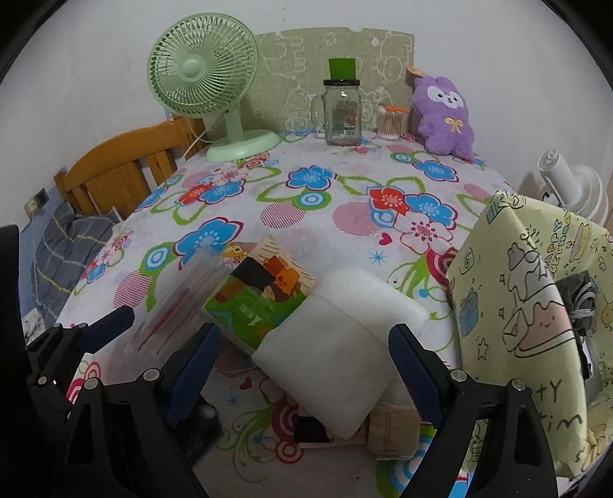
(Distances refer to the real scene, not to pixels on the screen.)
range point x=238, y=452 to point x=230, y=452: 0.5 cm
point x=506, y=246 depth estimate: 9.0 cm
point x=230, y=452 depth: 10.6 cm
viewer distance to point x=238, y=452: 10.7 cm
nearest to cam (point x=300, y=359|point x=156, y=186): point x=300, y=359
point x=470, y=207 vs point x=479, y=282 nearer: point x=479, y=282
